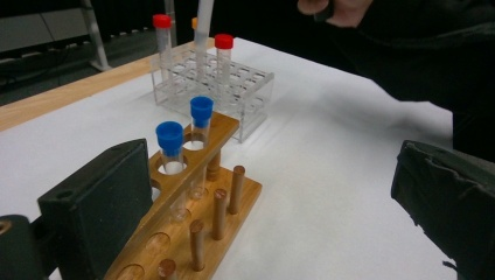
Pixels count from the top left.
Input: To tow the blue-capped test tube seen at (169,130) closer to the centre of the photo, which side of it should the rope be tied to, left or right?
A. left
B. right
Output: B
Input: Which direction of camera yaw, right or left, would bring the blue-capped test tube closer to the middle of the image?
A. right
B. left
Output: B
